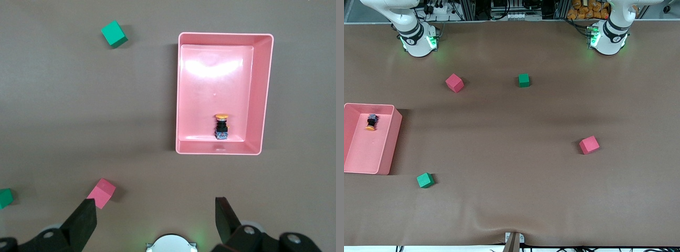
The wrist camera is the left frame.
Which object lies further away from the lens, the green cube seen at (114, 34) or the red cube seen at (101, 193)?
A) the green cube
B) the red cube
B
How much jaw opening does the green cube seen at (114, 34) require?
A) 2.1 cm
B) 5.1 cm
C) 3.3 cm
B
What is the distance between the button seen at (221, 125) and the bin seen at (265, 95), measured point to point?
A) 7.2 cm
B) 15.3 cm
B
